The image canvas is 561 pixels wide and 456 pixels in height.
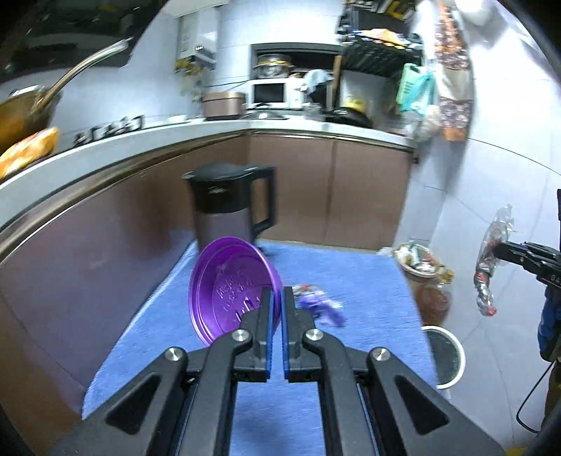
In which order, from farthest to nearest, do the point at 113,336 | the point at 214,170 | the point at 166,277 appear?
1. the point at 166,277
2. the point at 214,170
3. the point at 113,336

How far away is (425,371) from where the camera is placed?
0.839 feet

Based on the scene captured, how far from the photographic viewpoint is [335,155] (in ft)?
3.37

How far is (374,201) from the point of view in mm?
1112

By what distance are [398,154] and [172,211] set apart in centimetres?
108.5

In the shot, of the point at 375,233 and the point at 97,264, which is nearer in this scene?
the point at 97,264

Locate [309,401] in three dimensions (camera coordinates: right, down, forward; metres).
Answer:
(0.046, 0.243, 0.245)

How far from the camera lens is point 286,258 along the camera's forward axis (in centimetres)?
56.1

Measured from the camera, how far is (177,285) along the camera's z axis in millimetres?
451

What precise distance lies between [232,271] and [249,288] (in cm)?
2.0

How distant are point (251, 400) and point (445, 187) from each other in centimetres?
115.7

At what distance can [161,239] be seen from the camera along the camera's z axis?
0.45 m

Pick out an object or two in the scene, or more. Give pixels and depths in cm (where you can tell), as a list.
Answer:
- purple plastic lid (231,288): 15.7 cm
- kettle (231,207): 42.6 cm
- wrapper (489,260)

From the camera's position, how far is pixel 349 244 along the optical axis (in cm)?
127.1

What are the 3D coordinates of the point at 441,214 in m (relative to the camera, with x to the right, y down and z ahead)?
(0.839, -0.112, 0.860)

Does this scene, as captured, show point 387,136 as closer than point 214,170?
No

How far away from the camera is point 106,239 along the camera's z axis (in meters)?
0.28

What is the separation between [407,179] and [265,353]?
4.064ft
